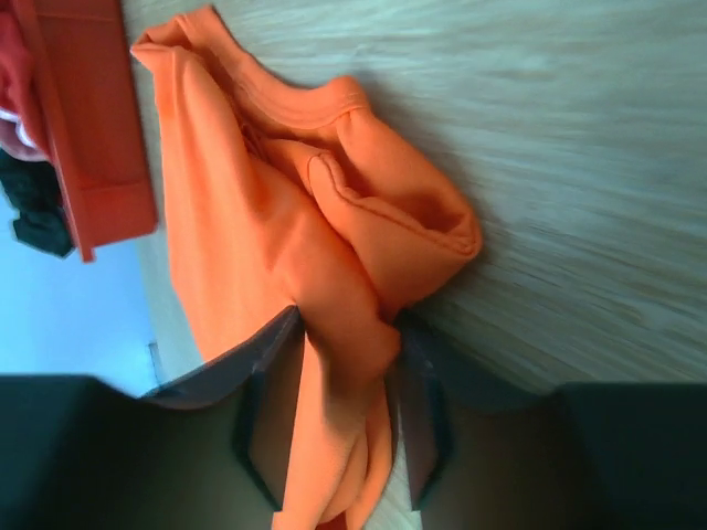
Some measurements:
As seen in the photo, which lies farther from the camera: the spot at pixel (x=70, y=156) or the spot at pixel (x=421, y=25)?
The spot at pixel (x=70, y=156)

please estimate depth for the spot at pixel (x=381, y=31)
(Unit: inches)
5.0 in

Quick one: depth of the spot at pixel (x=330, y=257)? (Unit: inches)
5.3 in

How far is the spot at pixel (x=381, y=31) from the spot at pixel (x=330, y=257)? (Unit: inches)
2.7 in

